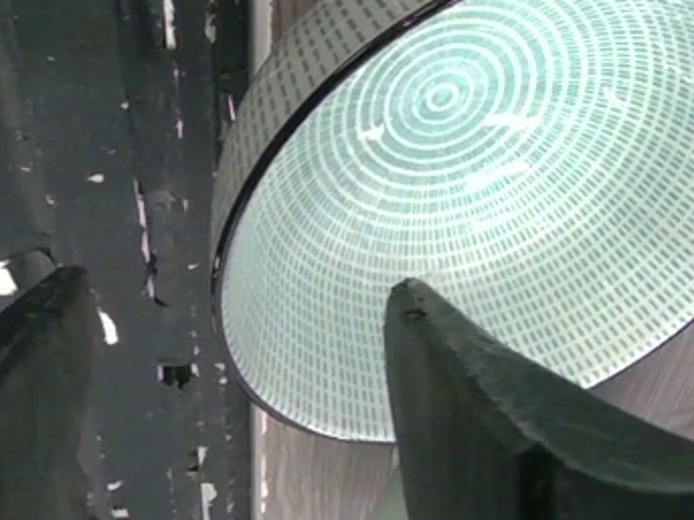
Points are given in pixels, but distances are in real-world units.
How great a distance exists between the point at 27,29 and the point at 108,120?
1.06 inches

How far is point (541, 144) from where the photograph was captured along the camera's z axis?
17.9 centimetres

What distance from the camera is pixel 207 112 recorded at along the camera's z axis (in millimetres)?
183

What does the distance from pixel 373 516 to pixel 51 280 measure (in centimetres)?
22.4

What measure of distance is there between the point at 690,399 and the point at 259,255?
254mm

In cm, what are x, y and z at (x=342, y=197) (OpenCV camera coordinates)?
(-0.1, -1.2, 17.1)

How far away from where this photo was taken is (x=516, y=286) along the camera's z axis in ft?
0.63

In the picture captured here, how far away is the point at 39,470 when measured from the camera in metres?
0.11

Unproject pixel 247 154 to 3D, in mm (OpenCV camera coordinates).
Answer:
(-15, -16, 133)

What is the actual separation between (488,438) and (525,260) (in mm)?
106

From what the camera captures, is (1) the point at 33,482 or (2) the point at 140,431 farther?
(2) the point at 140,431

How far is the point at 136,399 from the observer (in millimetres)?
242

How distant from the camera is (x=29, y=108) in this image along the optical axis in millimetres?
166

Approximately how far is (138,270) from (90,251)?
14 millimetres

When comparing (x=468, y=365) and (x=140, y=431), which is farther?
(x=140, y=431)

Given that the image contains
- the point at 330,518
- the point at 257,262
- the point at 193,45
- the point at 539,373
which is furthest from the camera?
the point at 330,518

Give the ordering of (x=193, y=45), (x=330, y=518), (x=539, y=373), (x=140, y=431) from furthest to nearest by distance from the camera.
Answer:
(x=330, y=518), (x=140, y=431), (x=193, y=45), (x=539, y=373)

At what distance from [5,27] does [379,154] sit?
7.5 centimetres

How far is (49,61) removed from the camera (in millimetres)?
161

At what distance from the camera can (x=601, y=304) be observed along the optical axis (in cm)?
19.0

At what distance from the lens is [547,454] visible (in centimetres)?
7.6

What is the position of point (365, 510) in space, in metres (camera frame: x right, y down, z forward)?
(0.006, 0.091, 0.332)

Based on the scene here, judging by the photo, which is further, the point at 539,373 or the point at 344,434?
the point at 344,434
